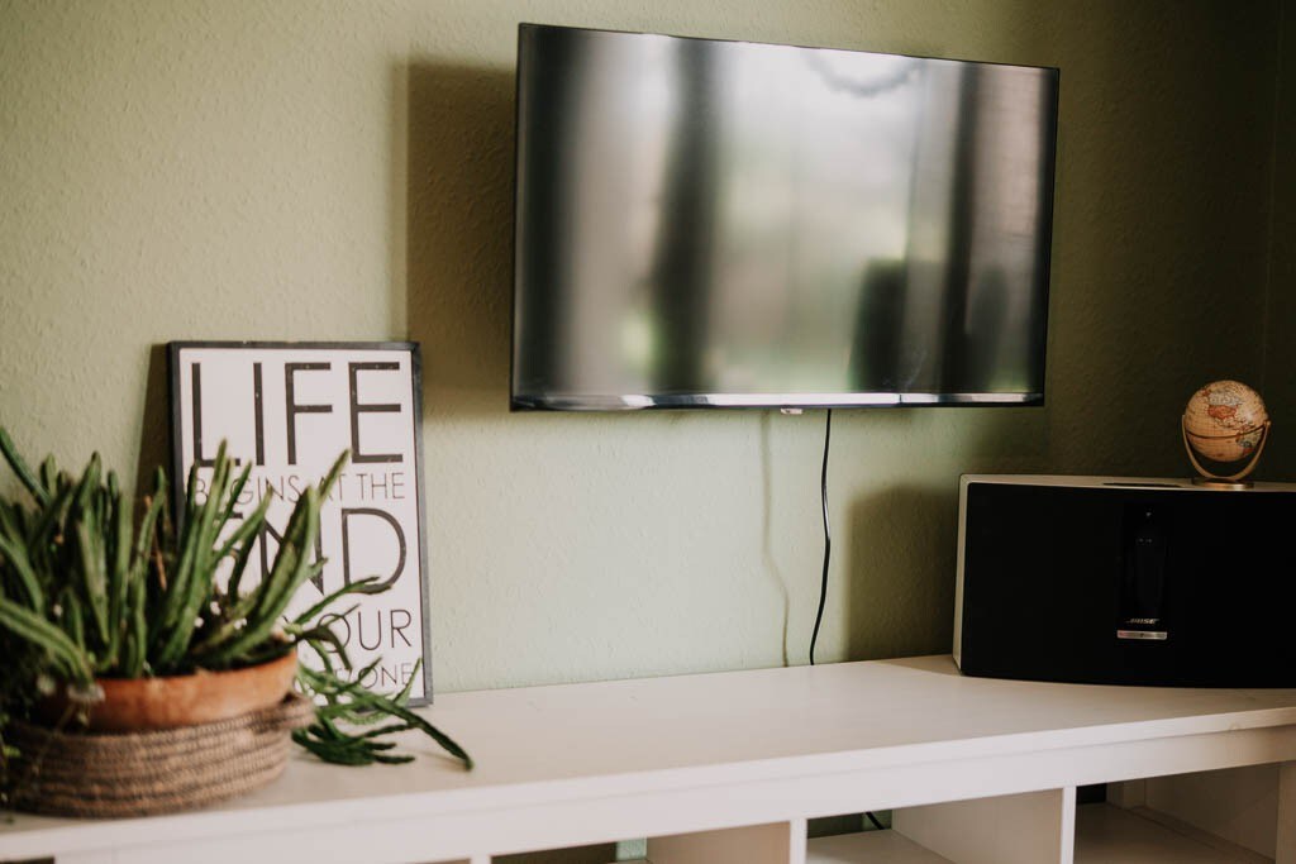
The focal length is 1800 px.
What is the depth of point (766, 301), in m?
2.318
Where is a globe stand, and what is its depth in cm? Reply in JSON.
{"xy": [1223, 478], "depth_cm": 240.6}
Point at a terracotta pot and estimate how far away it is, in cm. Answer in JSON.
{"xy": [182, 698], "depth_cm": 181.8}
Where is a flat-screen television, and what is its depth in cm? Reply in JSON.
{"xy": [776, 227], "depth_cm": 231.6}
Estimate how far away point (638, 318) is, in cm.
224.6
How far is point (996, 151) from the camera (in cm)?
241.4
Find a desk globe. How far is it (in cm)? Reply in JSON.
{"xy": [1225, 430], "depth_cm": 236.7}
